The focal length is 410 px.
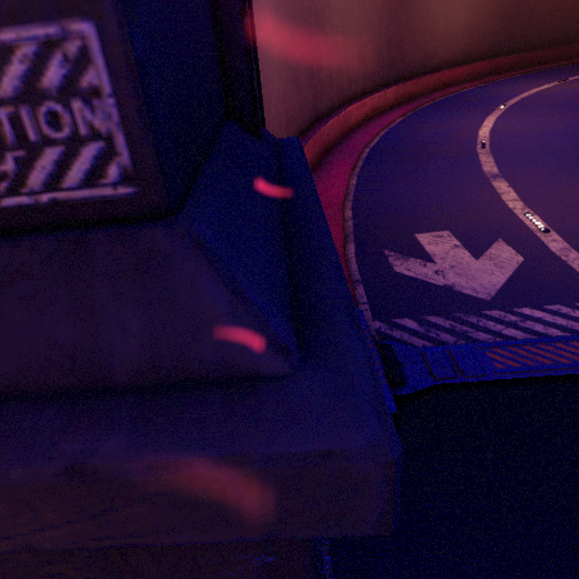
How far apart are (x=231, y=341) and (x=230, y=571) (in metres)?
1.41

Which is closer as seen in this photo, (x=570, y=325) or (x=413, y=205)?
(x=570, y=325)

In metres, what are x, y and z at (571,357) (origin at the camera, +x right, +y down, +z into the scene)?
(4.56, 1.06, 7.24)

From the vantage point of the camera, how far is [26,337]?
1.54 metres

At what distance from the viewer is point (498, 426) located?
20.8ft

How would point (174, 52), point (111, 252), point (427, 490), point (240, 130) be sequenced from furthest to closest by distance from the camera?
point (427, 490) → point (240, 130) → point (174, 52) → point (111, 252)

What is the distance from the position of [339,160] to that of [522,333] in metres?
12.1

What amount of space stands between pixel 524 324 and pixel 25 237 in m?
8.52

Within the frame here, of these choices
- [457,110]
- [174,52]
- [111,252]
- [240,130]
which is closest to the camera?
[111,252]

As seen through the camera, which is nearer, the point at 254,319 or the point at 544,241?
the point at 254,319

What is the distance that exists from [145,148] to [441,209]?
1267 cm

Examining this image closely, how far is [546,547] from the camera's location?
5013 mm

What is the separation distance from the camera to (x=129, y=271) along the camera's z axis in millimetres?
1575

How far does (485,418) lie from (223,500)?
19.6 ft

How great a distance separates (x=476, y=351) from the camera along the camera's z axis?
24.6ft

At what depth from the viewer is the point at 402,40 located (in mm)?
27464

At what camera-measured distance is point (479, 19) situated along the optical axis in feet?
108

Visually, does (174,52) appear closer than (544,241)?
Yes

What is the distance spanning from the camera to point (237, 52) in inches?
137

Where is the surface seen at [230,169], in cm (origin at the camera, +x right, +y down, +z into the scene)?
(-38, -76, 252)

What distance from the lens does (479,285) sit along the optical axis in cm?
930

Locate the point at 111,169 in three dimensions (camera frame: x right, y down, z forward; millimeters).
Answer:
(-686, -463, 1498)

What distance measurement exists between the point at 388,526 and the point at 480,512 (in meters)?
4.64
